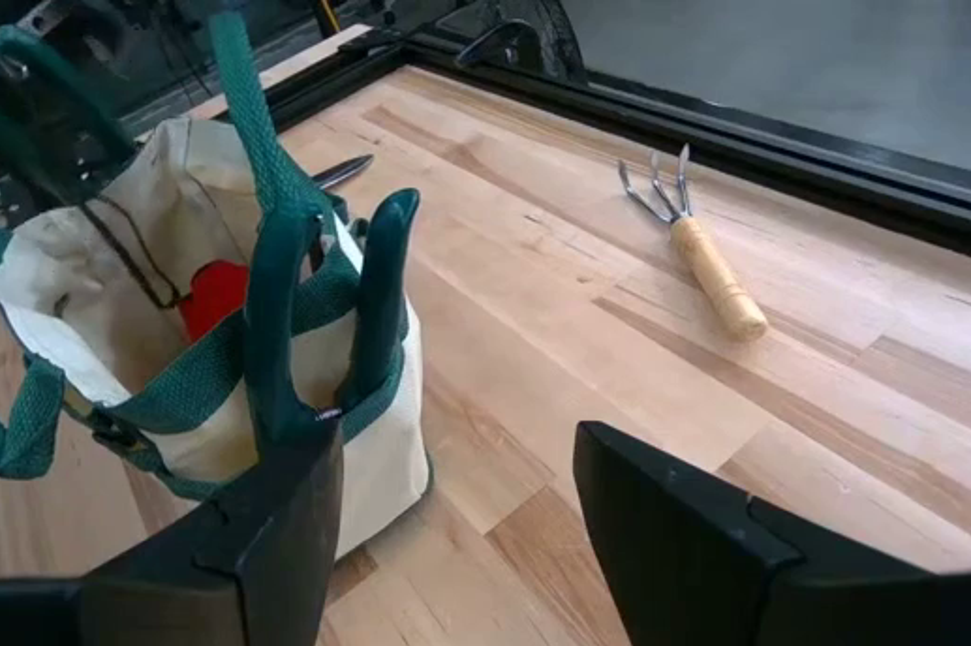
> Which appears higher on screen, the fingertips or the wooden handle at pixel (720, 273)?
In the shot, the wooden handle at pixel (720, 273) appears higher than the fingertips.
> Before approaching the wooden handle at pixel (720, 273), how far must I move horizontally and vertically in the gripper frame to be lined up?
The in-plane displacement from the gripper axis to the wooden handle at pixel (720, 273) amounts to 14.7 cm right and 2.3 cm down.
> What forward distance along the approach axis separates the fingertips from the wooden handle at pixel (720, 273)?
The wooden handle at pixel (720, 273) is 20.5 cm ahead.
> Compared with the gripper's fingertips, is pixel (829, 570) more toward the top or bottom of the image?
Pixel (829, 570) is nearer the bottom of the image than the gripper's fingertips.
